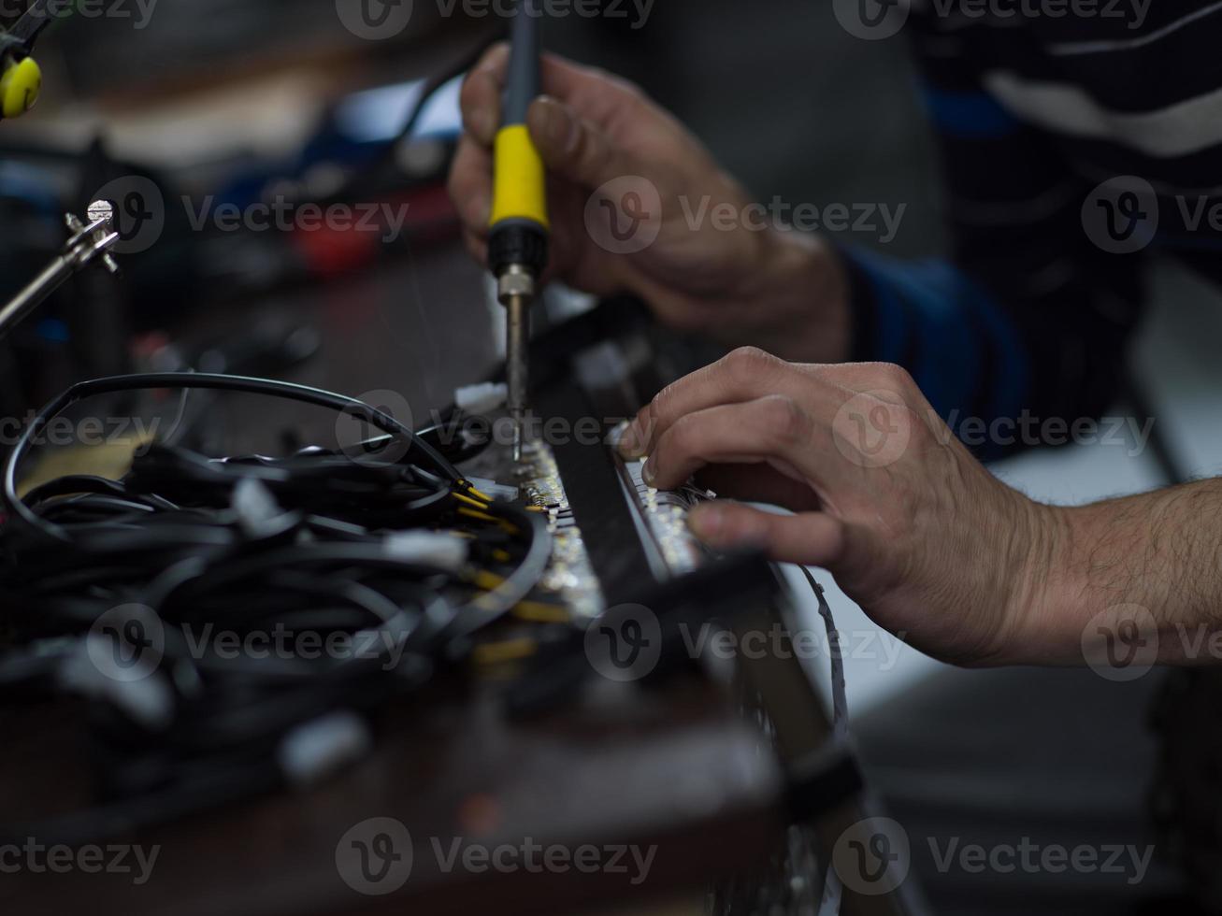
Find the distance between the white plastic connector at pixel (323,748) and the camera. Answer in metres. Reply in plain English.
The white plastic connector at pixel (323,748) sits about 0.462 m away.
Please verify whether the lens is less than 1.1 m from point (204,620). Return a boolean.
True
Work out how far point (309,610) is from the camera's viewpoint. Answer in metres. Reply in plain English.
0.504 m.
How far is point (300,765) from me, looking through this camera? Answer in metres. Reply in plain English.
That's 0.459 m.
From the camera, how far is point (507,639)? Answer in metres. Reply in plain English.
Estimated at 0.507 m.
